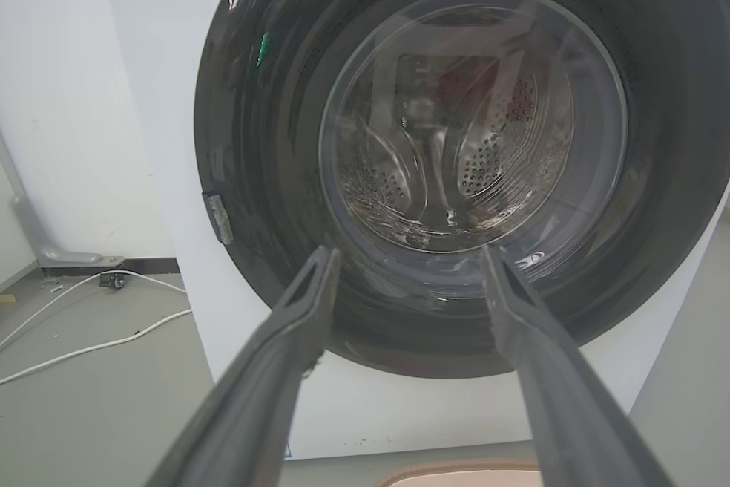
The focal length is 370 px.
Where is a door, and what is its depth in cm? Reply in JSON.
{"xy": [410, 254], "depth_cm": 44.1}
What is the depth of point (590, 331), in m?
0.42
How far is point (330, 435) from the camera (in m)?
0.52
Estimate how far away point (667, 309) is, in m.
0.47
